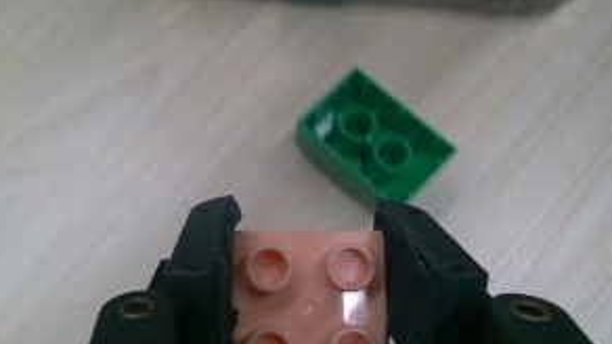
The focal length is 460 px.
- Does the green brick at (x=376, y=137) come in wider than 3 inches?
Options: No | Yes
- No
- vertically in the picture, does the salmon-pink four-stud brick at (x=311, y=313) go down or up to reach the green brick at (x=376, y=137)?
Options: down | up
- up
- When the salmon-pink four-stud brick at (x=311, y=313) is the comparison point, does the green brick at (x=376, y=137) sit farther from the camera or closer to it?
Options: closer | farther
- farther
